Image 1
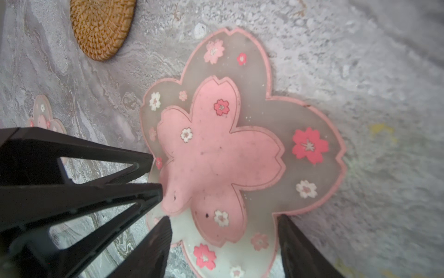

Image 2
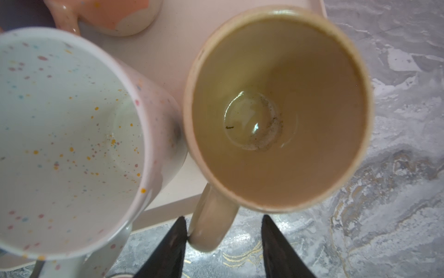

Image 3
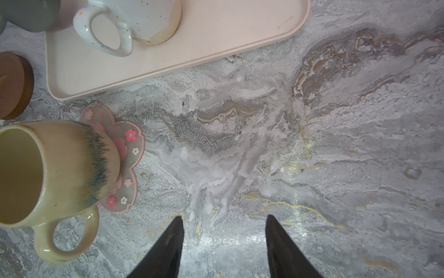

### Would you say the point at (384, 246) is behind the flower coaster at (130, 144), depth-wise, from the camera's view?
no

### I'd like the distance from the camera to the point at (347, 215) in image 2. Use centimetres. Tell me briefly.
16.4 cm from the camera.

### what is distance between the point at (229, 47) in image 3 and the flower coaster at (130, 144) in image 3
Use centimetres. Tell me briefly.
Estimated: 18.3 cm.

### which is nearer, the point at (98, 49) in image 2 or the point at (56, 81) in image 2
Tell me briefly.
It looks like the point at (98, 49) in image 2 is nearer.

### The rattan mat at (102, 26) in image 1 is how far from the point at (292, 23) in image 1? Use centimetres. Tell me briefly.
It's about 17.8 cm.

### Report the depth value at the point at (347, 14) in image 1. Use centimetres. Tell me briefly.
Maybe 7.6 cm.

